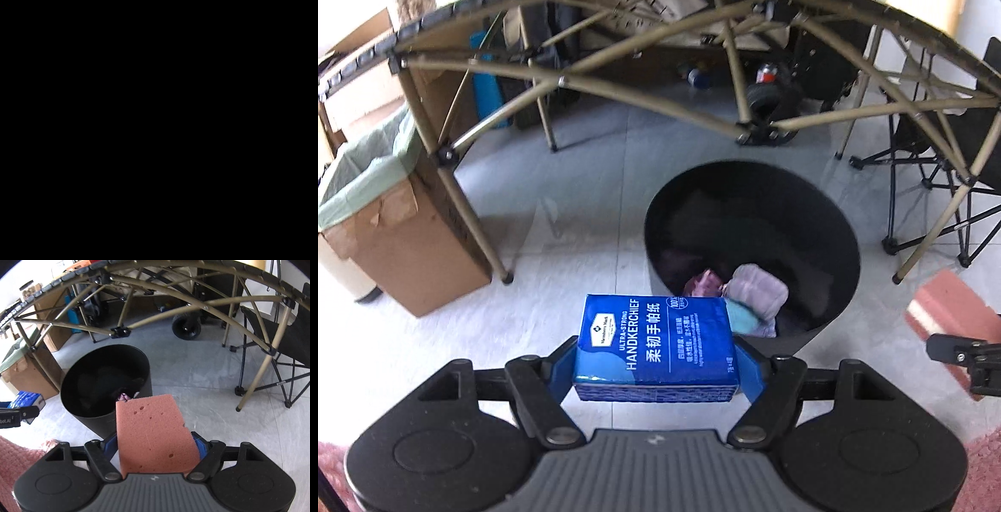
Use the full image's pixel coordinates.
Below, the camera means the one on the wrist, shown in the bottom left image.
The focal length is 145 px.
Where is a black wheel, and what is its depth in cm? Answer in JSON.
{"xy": [186, 326], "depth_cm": 68.9}
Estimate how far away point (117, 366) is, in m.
0.409
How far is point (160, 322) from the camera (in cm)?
91.9
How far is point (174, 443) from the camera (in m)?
0.114
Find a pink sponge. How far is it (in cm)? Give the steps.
Location: (153, 432)
Endpoints: (117, 440), (190, 431)
Size in the image = √((190 − 117)² + (440 − 431)²) = 74 px
Actual size ≈ 6.3 cm
Distance from the camera = focal length × actual size / size in the image = 145 × 6.3 / 74 = 12.3 cm
